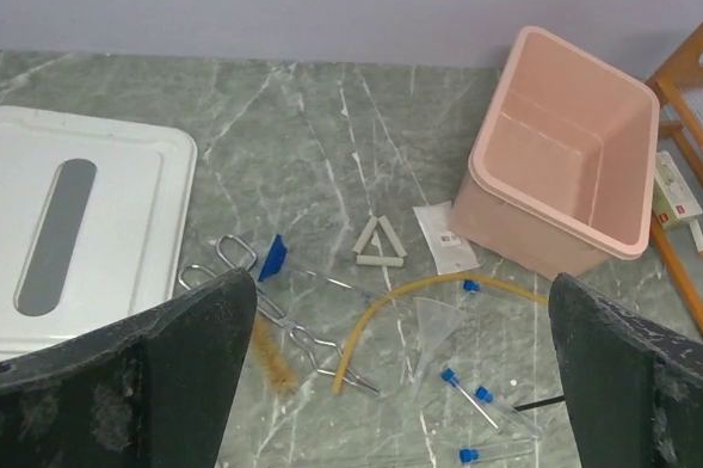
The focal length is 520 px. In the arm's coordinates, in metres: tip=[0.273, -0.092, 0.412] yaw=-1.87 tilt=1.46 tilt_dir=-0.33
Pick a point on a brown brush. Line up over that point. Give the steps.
Brown brush: at (279, 375)
Where the gripper would land: (276, 459)
Error right in the image ≈ -0.009 m
Error up in the image ≈ 0.071 m
Image right, in the arm's axes = (cos(yaw), sin(yaw)) = (cos(-1.87), sin(-1.87)) = (-0.295, -0.956)
Image up, in the arm's axes = (-sin(yaw), cos(yaw)) = (0.956, -0.295)
Move = error right × image right + error up × image up = -0.009 × (-0.295, -0.956) + 0.071 × (0.956, -0.295) = (0.071, -0.012) m
Goal = tip + move = (0.273, -0.092) + (0.071, -0.012) = (0.344, -0.104) m
Distance to move = √(0.071² + (-0.012)²) = 0.072 m
Lined up to begin with (within 0.02 m)? 0.072 ≥ 0.02, so no
